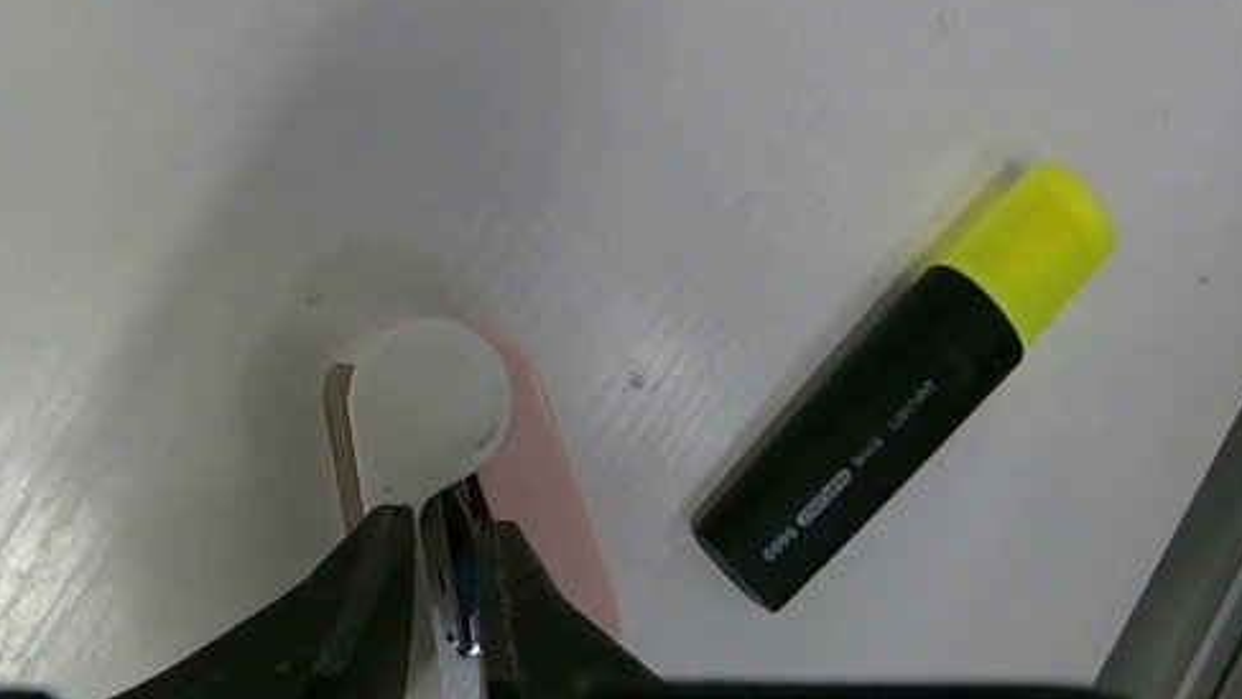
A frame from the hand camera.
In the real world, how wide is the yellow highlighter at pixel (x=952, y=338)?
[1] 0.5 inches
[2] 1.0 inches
[2] 1.0 inches
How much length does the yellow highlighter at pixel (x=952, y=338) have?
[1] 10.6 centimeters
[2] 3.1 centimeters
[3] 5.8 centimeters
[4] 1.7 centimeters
[1] 10.6 centimeters
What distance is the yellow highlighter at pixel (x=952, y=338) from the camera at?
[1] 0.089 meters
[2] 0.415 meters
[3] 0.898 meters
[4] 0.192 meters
[4] 0.192 meters
